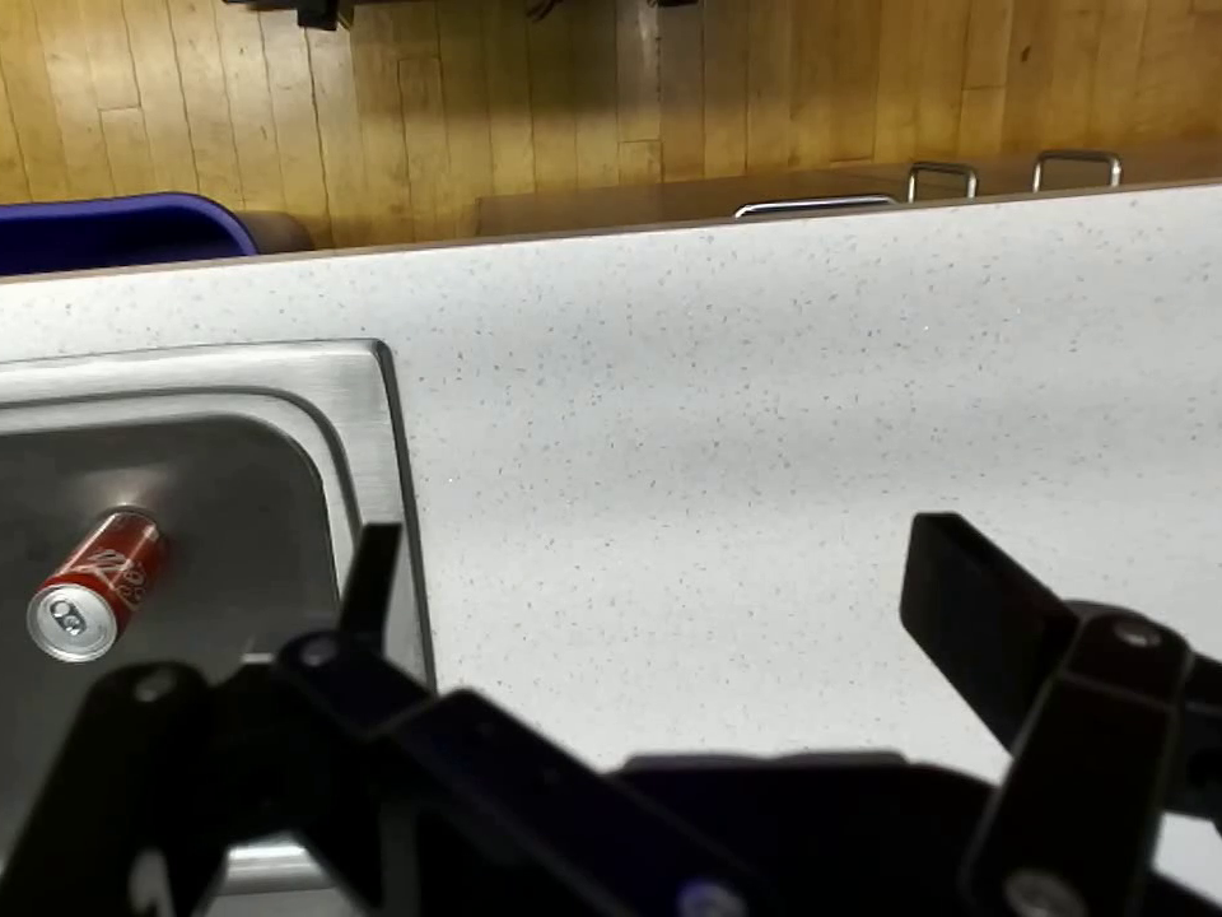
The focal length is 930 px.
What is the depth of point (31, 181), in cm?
124.4
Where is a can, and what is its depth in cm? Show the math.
Location: (103, 580)
Edges: (64, 562), (134, 611)
Size in the image = √((134 - 64)² + (611 - 562)²) = 85 px
True size ≈ 5.2 cm
Depth = focal length · true size / size in the image = 930 · 5.2 / 85 = 56.9 cm
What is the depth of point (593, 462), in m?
0.51
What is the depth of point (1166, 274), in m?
0.47
